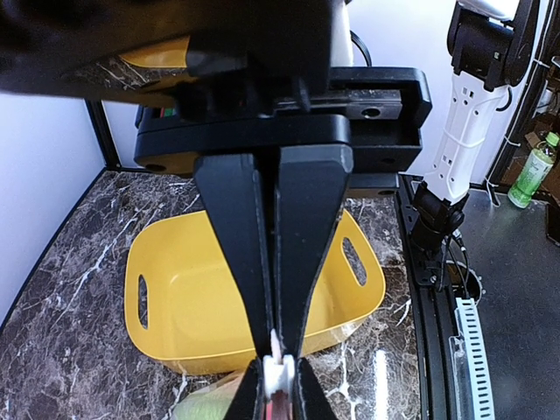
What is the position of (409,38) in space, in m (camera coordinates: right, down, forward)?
(0.268, -0.339, 0.482)

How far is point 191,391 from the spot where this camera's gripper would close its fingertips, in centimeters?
33.2

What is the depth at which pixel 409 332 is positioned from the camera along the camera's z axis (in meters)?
0.403

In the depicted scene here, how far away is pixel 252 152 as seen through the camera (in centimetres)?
8.6

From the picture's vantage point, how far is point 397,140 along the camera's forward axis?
0.094 meters

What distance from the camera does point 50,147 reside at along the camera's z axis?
517 millimetres

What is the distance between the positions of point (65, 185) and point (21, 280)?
0.787 feet

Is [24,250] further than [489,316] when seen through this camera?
Yes

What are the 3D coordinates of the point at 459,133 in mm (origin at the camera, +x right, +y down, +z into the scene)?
(238, -99, 322)

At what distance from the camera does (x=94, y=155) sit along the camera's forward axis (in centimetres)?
67.4

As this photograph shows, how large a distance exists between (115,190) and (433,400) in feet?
2.433

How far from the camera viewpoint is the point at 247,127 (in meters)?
0.084

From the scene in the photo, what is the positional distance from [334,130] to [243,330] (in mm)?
389

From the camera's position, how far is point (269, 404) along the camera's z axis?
78 millimetres

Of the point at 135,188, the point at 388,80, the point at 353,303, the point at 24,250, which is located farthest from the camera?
the point at 135,188

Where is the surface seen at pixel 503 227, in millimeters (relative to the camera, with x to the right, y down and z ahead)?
(533, 38, 552)

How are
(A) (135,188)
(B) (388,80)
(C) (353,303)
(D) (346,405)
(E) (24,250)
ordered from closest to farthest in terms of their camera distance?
(B) (388,80) → (D) (346,405) → (C) (353,303) → (E) (24,250) → (A) (135,188)

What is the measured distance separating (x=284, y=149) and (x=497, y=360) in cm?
51.5

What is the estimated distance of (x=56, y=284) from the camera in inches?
17.60

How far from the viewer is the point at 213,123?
0.086 meters

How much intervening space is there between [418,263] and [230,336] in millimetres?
342

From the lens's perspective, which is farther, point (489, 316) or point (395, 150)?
point (489, 316)

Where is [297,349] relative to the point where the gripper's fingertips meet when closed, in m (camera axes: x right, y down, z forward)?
(0.006, -0.009, -0.002)

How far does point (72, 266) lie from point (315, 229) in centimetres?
56.8

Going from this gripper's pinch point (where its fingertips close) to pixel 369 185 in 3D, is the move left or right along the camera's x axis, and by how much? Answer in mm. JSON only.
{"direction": "right", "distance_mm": 38}

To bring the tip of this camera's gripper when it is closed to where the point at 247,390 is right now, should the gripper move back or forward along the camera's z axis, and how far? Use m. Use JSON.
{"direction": "back", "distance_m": 0.022}

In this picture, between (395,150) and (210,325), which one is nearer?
(395,150)
